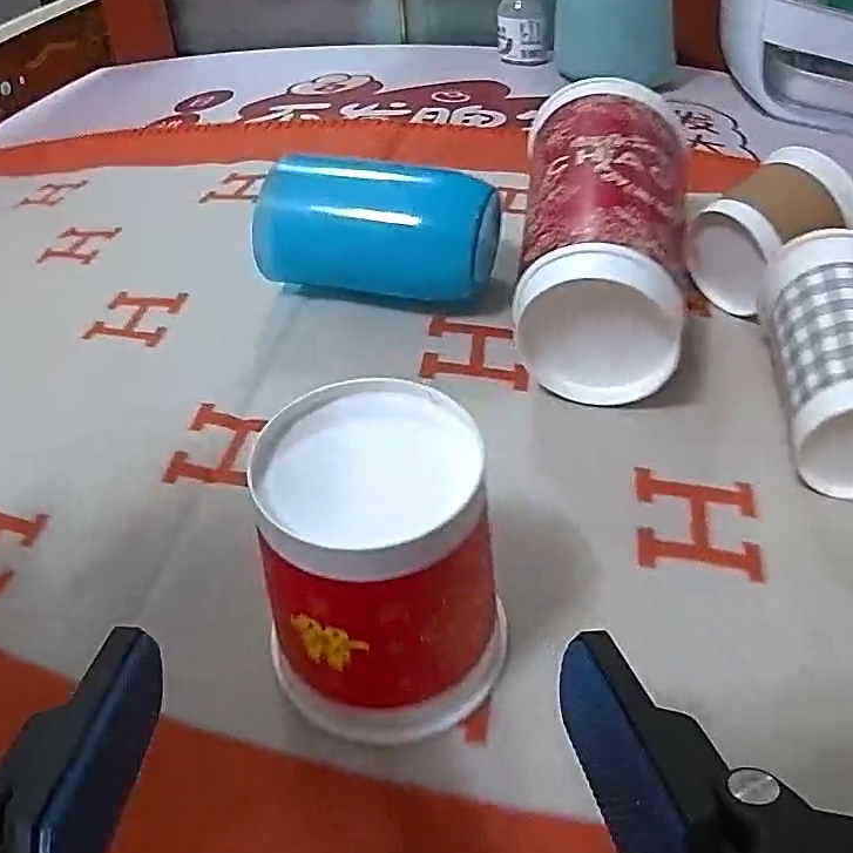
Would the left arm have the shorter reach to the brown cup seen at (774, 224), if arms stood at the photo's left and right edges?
no
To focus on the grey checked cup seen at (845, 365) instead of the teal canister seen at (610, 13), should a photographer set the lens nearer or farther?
nearer
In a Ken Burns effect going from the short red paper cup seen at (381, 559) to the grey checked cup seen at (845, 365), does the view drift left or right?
right
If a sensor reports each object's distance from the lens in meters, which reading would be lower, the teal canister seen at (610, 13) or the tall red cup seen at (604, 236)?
the tall red cup
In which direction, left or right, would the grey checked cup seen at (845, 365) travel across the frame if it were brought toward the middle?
left
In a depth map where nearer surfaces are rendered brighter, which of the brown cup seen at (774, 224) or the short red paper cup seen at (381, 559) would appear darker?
the brown cup
